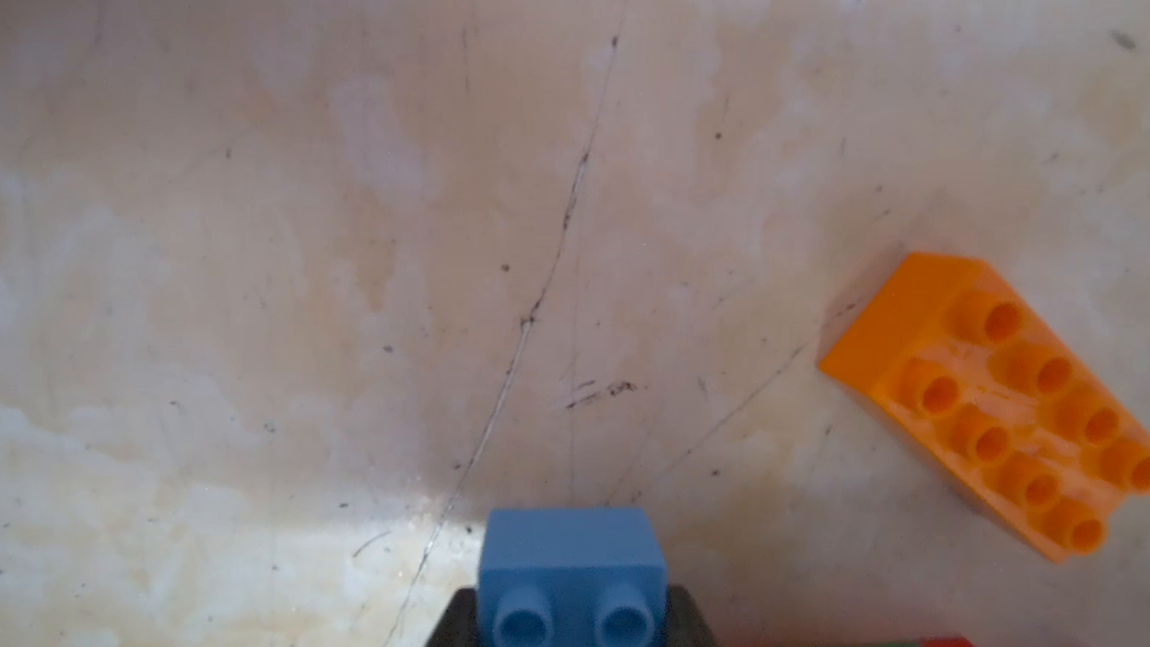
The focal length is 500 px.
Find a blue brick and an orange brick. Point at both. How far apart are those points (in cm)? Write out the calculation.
Blue brick: at (571, 582), depth ≈ 8.4 cm
Orange brick: at (949, 352), depth ≈ 9.7 cm
Difference in the image plane ≈ 8.2 cm
Depth difference = 9.7 − 8.4 = 1.3 cm
Total distance = √(difference in the image plane² + depth difference²) = √(8.2² + 1.3²) = 8.3 cm
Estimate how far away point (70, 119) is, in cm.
9.1
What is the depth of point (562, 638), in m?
0.083
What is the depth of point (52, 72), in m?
0.089
